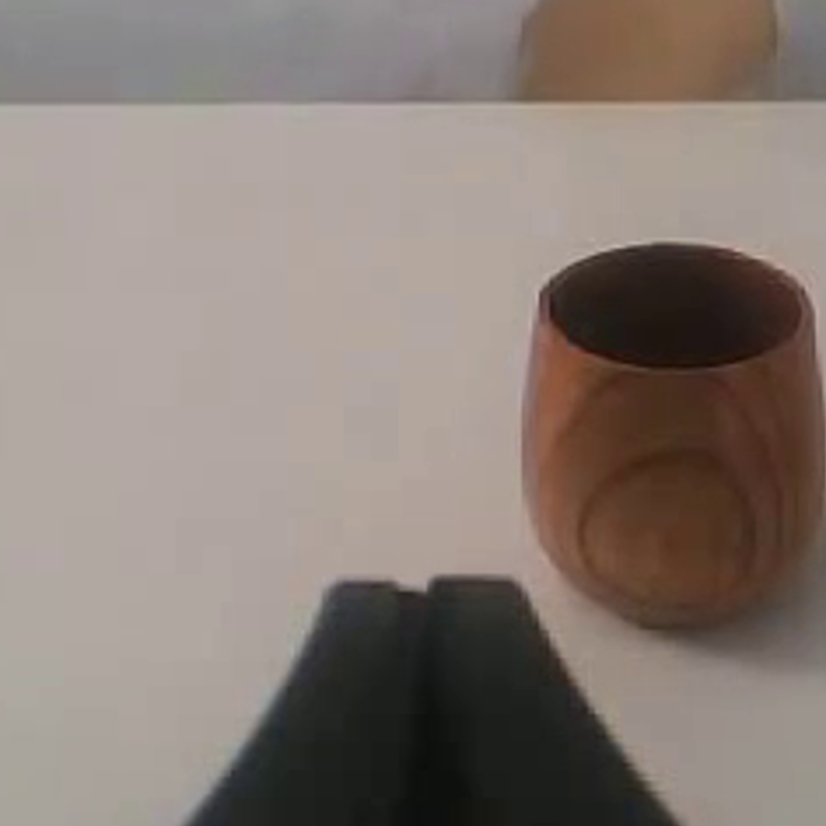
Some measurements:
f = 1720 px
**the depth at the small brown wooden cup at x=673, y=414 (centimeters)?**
The small brown wooden cup at x=673, y=414 sits about 39.5 centimeters away.

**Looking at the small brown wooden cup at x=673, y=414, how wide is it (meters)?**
Roughly 0.072 meters.

